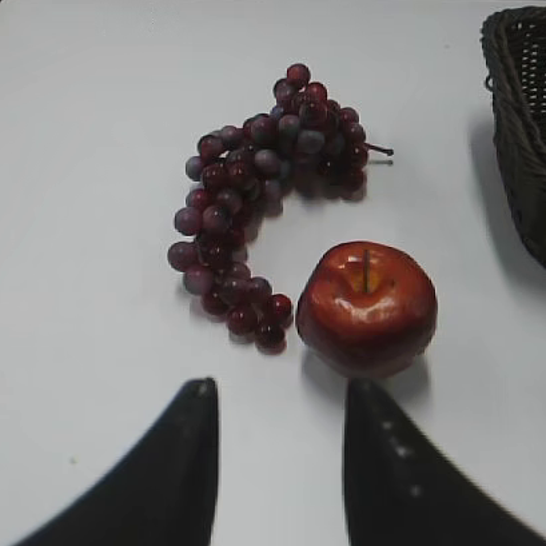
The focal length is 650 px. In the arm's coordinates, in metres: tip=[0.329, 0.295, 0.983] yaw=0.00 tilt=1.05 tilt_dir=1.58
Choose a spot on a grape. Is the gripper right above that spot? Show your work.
Grape: at (259, 196)
Spot straight below the gripper: below the image
Offset right in the image ≈ -0.011 m
Offset up in the image ≈ 0.273 m
Image right, in the arm's axes = (cos(yaw), sin(yaw)) = (cos(0.00), sin(0.00)) = (1.000, 0.000)
Image up, in the arm's axes = (-sin(yaw), cos(yaw)) = (0.000, 1.000)
Move = offset right · image right + offset up · image up = -0.011 · (1.000, 0.000) + 0.273 · (0.000, 1.000) = (-0.011, 0.273) m
New position = tip + move = (0.329, 0.295) + (-0.011, 0.273) = (0.318, 0.568) m
Distance to move = √((-0.011)² + 0.273²) = 0.273 m
Lined up (within 0.02 m)? 0.273 ≥ 0.02, so no
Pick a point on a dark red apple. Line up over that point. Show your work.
Dark red apple: at (369, 306)
Spot straight below the gripper: below the image
Offset right in the image ≈ 0.046 m
Offset up in the image ≈ 0.135 m
Image right, in the arm's axes = (cos(yaw), sin(yaw)) = (cos(0.00), sin(0.00)) = (1.000, 0.000)
Image up, in the arm's axes = (-sin(yaw), cos(yaw)) = (0.000, 1.000)
Move = offset right · image right + offset up · image up = 0.046 · (1.000, 0.000) + 0.135 · (0.000, 1.000) = (0.046, 0.135) m
New position = tip + move = (0.329, 0.295) + (0.046, 0.135) = (0.375, 0.430) m
Distance to move = √(0.046² + 0.135²) = 0.143 m
Lined up before the move (within 0.02 m)? 0.143 ≥ 0.02, so no
